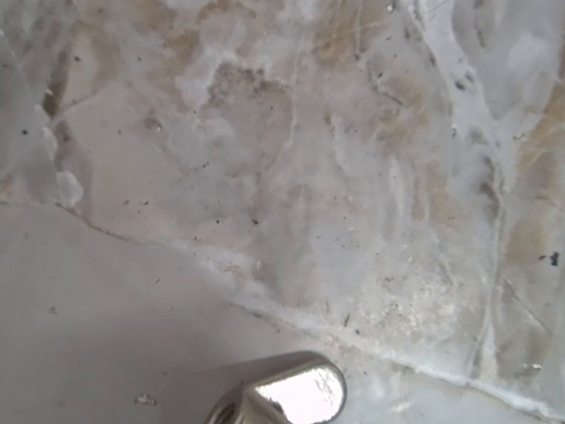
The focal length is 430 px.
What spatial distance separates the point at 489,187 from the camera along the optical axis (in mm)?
125

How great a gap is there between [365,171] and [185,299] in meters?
0.057

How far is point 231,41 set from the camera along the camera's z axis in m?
0.111

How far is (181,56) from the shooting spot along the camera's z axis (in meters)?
0.108

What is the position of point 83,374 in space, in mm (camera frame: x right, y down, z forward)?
(-53, 40, 105)

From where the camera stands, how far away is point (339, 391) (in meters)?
0.114

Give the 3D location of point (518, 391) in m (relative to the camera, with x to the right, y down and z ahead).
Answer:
(0.063, 0.047, 0.129)

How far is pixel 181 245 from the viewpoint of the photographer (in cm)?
10.9

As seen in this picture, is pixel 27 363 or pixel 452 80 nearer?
pixel 27 363

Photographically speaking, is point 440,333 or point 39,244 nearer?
point 39,244

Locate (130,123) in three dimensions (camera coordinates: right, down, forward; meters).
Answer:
(-0.039, -0.021, 0.106)

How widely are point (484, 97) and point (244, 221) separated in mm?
70

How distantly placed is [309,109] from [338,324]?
0.054 metres

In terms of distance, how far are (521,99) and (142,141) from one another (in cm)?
9.9

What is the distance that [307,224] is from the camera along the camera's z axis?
4.56 inches

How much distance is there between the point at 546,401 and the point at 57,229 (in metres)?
0.140

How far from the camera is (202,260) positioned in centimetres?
11.0

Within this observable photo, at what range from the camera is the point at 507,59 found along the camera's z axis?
0.410ft

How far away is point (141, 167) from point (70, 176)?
18mm

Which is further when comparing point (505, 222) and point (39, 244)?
point (505, 222)

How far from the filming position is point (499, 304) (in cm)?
12.7
